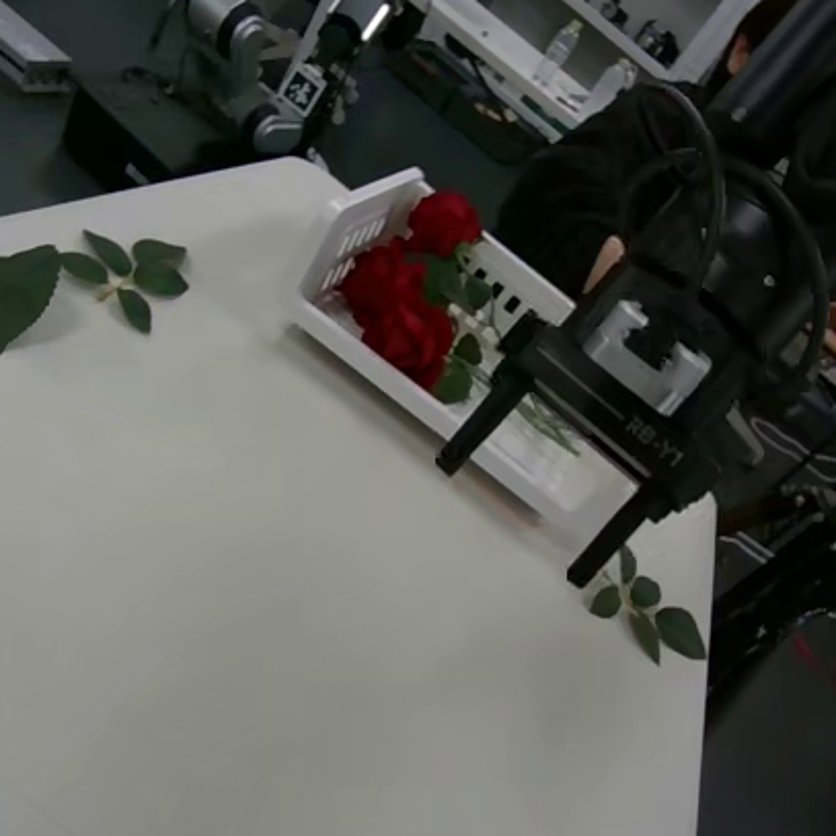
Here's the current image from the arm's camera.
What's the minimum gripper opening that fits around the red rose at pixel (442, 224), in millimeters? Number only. 75
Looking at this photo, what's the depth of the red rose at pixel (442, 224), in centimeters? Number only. 83.7
